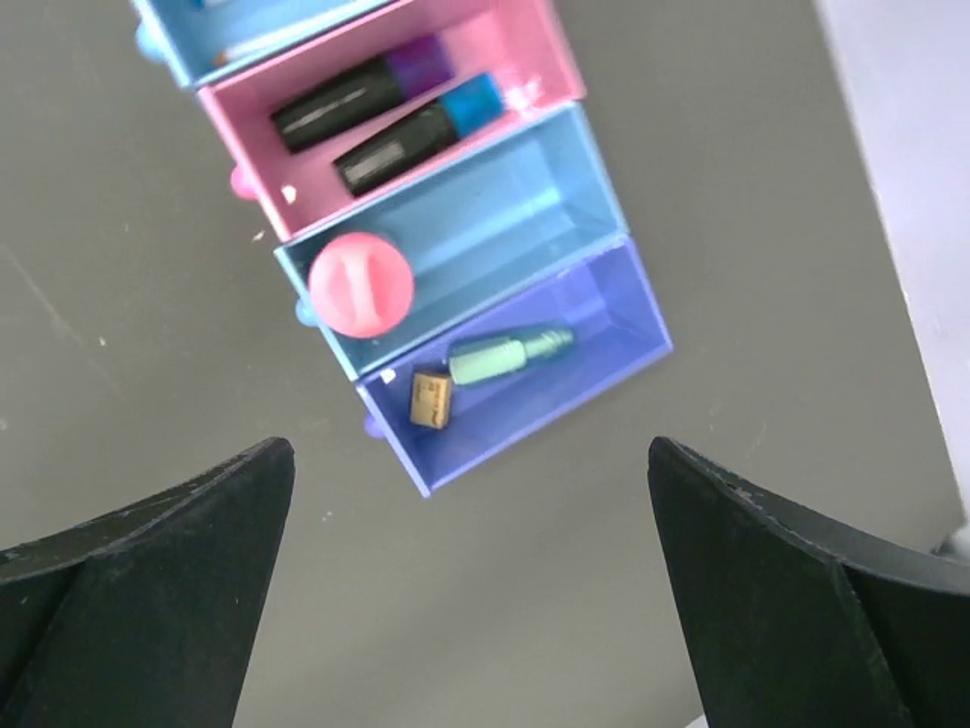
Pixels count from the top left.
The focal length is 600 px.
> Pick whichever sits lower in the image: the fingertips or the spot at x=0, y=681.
the spot at x=0, y=681
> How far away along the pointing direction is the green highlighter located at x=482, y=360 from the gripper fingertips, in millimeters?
165 mm
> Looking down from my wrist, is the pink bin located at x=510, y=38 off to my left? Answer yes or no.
no
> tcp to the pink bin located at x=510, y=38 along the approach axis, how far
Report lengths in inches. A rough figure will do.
11 in
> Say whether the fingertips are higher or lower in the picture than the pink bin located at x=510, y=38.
lower
